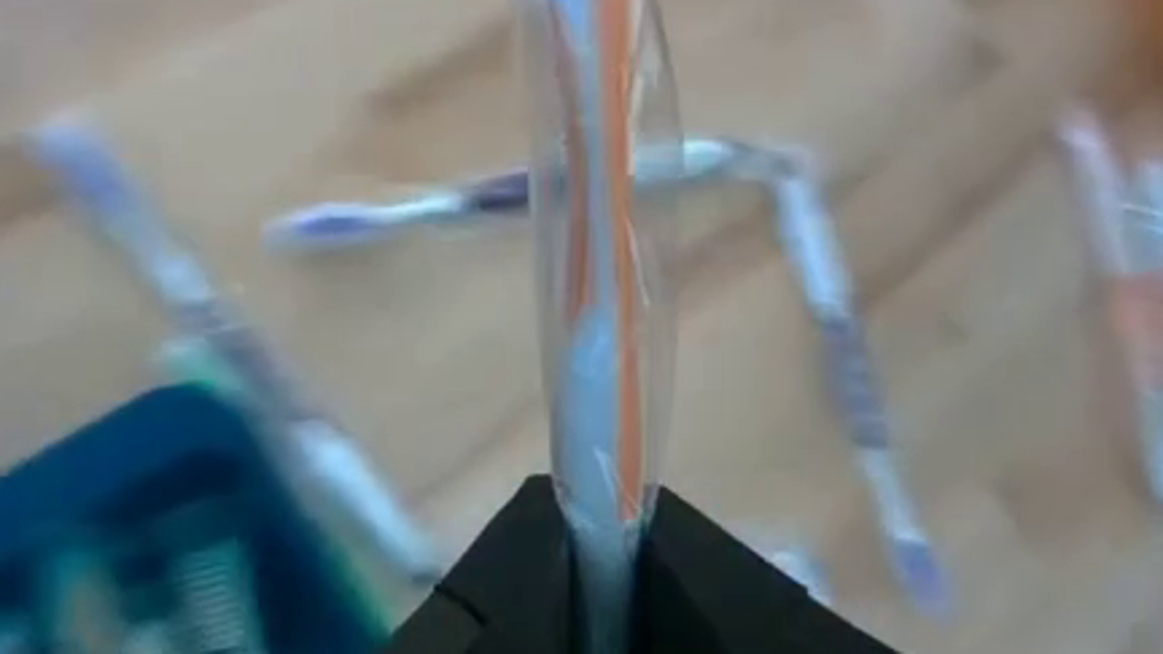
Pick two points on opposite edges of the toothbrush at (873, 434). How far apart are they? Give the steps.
True span ≈ 17.9 cm
Edge pixels: (787, 176), (933, 612)
Span in the image = √((933 − 787)² + (612 − 176)²) = 460 px
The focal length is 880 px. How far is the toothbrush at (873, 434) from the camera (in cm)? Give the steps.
Distance = focal length × true span / span in the image = 880 × 17.9 / 460 = 34.2 cm
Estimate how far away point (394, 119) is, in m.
0.30
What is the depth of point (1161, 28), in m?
0.42
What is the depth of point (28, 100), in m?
0.27
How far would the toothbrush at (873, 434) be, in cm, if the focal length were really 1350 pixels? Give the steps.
Distance = focal length × true span / span in the image = 1350 × 17.9 / 460 = 52.5 cm
